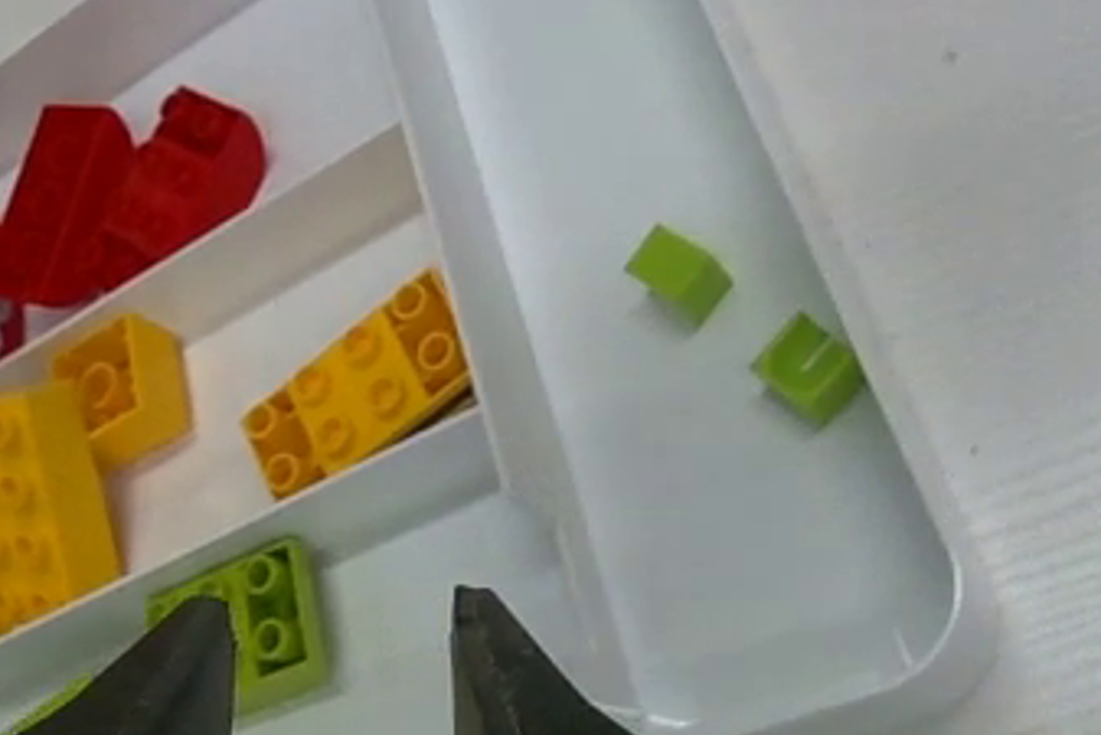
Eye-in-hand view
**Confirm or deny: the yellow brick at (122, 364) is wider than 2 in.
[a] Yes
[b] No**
[b]

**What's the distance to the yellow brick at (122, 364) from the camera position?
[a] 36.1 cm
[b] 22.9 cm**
[a]

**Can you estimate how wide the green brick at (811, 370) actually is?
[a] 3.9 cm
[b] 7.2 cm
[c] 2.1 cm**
[c]

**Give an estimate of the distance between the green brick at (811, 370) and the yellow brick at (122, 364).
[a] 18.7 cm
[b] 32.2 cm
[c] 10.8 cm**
[a]

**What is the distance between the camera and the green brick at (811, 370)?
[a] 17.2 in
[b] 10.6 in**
[b]

